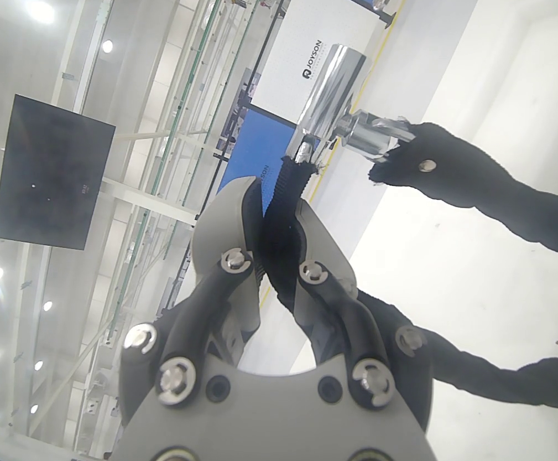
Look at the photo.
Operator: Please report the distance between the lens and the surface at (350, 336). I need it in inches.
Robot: 2.8
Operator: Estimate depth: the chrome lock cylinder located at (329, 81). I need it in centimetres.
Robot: 9.4
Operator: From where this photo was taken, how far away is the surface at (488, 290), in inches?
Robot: 11.5
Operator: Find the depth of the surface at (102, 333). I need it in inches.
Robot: 195.7
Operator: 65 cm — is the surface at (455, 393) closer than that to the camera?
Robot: Yes
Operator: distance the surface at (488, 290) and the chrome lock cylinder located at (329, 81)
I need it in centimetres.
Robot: 31.6
